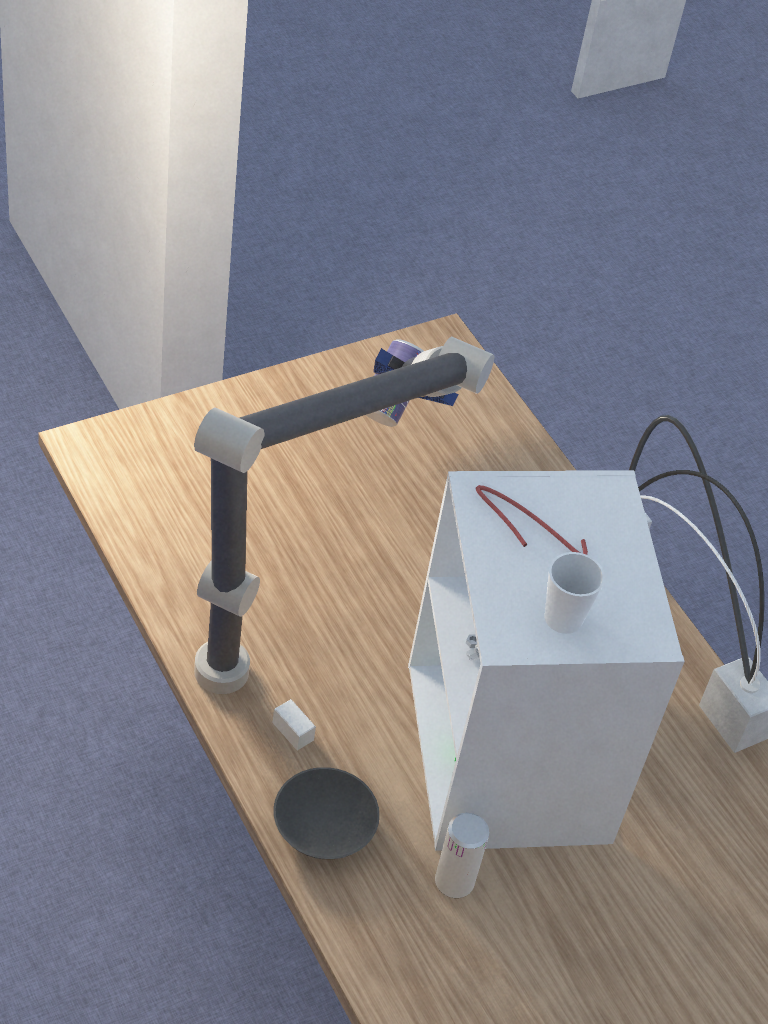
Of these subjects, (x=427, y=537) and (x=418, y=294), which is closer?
(x=427, y=537)

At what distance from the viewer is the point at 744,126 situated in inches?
197.73

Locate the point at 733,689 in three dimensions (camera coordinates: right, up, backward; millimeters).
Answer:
(492, -250, -2623)

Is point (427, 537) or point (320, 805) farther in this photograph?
point (427, 537)

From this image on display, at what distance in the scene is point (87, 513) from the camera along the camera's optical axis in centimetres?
282.3

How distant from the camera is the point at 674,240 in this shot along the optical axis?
4.67m

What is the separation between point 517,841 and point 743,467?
185.9cm

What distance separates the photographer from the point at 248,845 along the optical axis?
339.4 cm

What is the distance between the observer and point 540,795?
7.960 feet

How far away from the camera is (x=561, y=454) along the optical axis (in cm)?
301.8

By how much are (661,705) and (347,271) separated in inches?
92.36

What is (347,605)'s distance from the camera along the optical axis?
2.76 meters

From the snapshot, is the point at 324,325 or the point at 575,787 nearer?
the point at 575,787

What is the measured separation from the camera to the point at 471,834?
7.776 feet

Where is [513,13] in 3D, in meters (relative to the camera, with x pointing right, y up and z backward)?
(0.365, 1.404, -5.251)

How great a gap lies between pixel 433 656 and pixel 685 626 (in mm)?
406

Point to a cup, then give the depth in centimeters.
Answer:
(572, 590), 224.9 centimeters

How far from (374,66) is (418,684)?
108.30 inches
